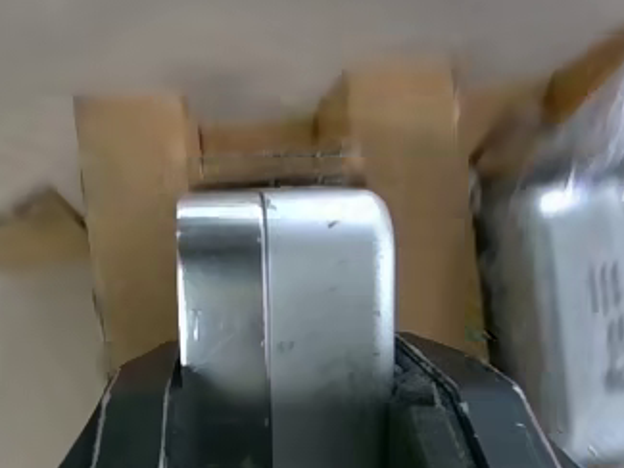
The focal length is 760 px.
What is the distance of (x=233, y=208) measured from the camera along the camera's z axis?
0.278 feet

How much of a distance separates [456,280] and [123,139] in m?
0.06

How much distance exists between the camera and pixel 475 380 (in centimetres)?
7.9

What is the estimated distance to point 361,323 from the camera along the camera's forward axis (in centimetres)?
8.3

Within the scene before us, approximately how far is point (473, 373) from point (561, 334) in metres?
0.04

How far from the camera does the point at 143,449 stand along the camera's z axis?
0.07m

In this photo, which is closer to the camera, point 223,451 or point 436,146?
point 223,451

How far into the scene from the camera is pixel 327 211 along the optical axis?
0.276 ft

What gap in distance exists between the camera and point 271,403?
0.271ft

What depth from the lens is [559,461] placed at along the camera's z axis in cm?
6.7

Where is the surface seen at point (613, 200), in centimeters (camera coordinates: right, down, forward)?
(4.4, -0.5, 11.8)

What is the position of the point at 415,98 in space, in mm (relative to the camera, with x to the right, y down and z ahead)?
(16, -21, 127)

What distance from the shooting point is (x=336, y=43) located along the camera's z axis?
154 mm

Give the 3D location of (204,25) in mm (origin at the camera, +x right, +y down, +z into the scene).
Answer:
(-21, -41, 151)

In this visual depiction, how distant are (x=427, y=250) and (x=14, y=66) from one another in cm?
8.6

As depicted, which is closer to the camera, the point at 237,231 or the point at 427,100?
the point at 237,231

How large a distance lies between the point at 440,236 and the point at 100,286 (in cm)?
5.5

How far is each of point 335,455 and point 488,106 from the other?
87mm

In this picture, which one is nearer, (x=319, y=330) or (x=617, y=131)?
(x=319, y=330)

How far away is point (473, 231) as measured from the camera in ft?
0.42

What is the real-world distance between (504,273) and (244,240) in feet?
0.17
